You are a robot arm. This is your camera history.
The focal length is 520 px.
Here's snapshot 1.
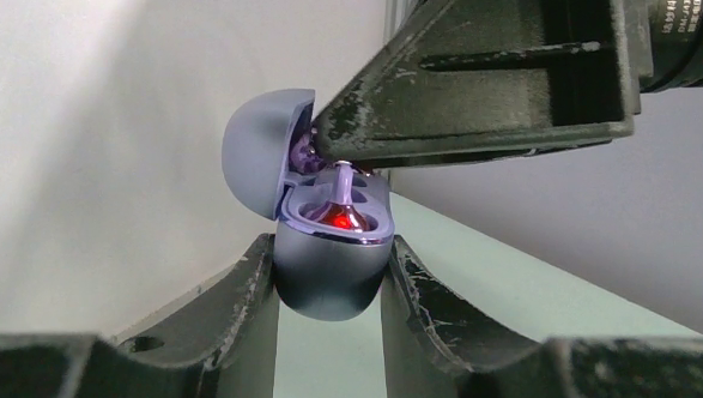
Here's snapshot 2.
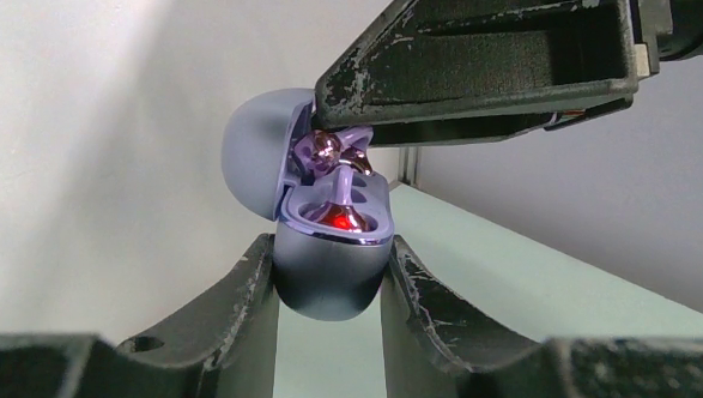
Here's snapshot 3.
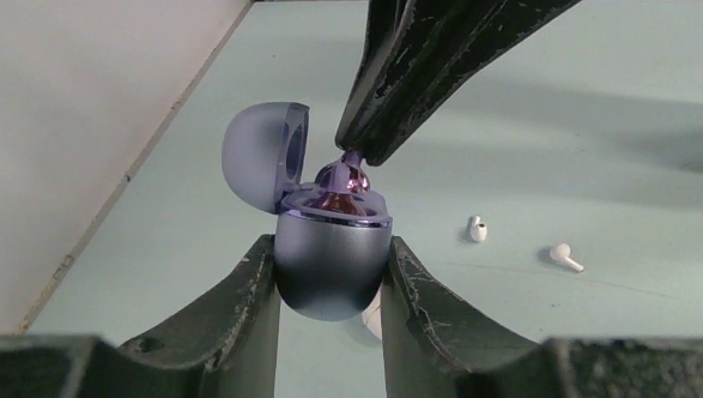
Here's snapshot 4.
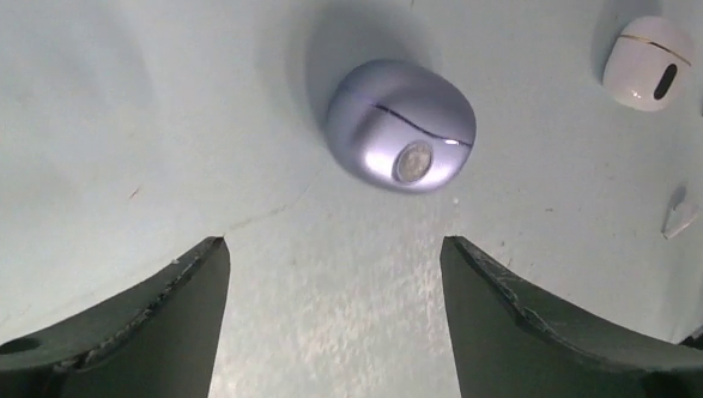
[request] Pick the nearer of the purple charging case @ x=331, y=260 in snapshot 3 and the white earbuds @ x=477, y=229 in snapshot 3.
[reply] The purple charging case
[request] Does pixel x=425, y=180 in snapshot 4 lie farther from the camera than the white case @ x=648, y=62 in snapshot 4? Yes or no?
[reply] No
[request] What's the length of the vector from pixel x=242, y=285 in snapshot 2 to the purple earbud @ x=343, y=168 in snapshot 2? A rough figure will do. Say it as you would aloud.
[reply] Four centimetres
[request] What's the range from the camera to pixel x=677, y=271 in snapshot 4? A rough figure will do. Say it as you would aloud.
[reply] Forty-three centimetres
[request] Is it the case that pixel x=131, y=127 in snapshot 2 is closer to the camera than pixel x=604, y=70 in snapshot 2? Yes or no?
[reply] No
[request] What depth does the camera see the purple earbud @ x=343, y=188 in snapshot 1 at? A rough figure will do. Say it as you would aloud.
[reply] Thirteen centimetres
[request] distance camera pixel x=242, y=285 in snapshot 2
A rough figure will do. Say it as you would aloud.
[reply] Ten centimetres
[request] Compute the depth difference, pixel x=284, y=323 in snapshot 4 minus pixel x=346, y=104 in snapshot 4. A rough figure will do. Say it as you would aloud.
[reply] Five centimetres
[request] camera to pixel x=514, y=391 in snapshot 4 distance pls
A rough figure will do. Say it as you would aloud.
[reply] Nine centimetres
